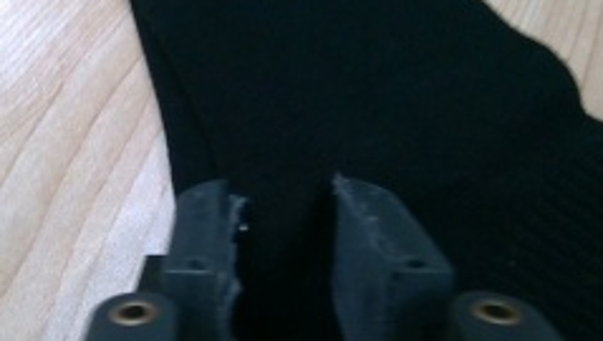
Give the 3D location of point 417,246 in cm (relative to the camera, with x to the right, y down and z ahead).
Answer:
(1.6, 1.1, 8.1)

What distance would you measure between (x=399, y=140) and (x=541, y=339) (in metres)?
0.064

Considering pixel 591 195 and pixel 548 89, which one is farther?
pixel 548 89

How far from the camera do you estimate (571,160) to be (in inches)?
4.73

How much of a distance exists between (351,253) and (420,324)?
0.017 metres

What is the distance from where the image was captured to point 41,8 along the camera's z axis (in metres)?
0.153

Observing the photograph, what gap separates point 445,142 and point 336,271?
0.045m

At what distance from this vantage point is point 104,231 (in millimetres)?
119

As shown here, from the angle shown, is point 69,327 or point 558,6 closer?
point 69,327

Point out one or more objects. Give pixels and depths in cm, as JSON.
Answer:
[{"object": "sock", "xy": [349, 44], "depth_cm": 14.8}]

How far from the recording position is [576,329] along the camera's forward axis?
98 millimetres

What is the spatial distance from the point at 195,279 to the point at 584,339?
0.222 ft

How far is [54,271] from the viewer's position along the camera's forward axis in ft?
0.370

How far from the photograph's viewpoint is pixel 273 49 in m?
0.143

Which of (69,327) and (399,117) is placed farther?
(399,117)

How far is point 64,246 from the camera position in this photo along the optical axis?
0.381 ft

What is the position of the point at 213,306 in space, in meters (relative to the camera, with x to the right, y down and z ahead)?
(-0.012, 0.018, 0.071)

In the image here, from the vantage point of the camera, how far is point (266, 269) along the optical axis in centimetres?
9.8
